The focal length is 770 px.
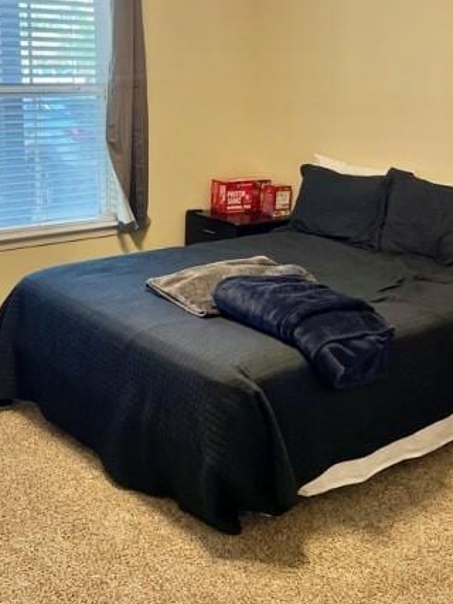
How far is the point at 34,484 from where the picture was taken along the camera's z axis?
281 cm

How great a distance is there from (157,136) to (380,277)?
171 cm

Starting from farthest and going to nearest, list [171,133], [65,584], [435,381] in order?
[171,133] > [435,381] > [65,584]

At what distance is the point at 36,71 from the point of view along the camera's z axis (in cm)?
390

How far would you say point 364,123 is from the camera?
13.9ft

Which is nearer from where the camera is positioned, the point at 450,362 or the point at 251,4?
the point at 450,362

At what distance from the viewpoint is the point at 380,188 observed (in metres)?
3.95

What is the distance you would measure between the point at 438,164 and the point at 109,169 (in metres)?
1.76

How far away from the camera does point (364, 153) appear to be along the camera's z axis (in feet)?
14.1

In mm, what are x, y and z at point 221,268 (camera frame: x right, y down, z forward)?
(-21, -140, 3130)

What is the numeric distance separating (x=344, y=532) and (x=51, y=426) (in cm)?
132

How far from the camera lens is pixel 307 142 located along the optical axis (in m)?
4.57

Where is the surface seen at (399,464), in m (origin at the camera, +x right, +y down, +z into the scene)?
(0.66, 0.62, 3.03)

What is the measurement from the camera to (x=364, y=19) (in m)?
4.13

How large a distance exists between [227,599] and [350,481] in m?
0.69

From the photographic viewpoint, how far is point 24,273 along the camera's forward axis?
13.3ft

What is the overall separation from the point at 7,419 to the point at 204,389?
1245 millimetres

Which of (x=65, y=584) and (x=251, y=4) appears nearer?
(x=65, y=584)

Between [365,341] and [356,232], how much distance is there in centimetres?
145

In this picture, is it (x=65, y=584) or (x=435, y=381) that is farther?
(x=435, y=381)

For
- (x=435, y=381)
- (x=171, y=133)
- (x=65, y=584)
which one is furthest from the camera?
(x=171, y=133)

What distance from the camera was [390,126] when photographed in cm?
413

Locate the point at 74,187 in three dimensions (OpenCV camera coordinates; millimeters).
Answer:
(-840, -634, 4204)
